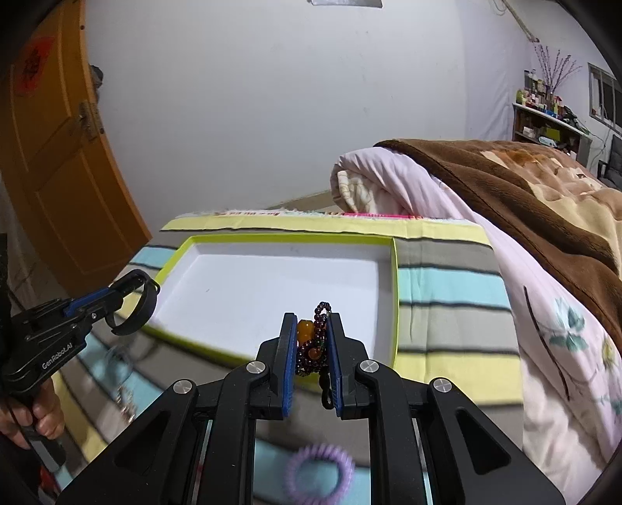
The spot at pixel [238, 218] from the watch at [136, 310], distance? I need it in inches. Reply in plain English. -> From the spot at pixel [238, 218] to the watch at [136, 310] it is 10 in.
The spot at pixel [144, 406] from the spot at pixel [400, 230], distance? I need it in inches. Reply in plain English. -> From the spot at pixel [144, 406] to the spot at pixel [400, 230] it is 15 in.
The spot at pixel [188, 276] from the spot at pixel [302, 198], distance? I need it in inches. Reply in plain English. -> From the spot at pixel [188, 276] to the spot at pixel [302, 198] it is 43 in.
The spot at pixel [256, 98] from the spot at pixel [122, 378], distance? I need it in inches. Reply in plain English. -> From the spot at pixel [256, 98] to the spot at pixel [122, 378] it is 46 in.
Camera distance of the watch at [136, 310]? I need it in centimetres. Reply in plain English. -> The watch at [136, 310] has a depth from the camera of 16 cm.
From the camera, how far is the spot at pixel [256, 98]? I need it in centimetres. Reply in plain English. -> Seen from the camera, the spot at pixel [256, 98] lies at a depth of 93 cm.
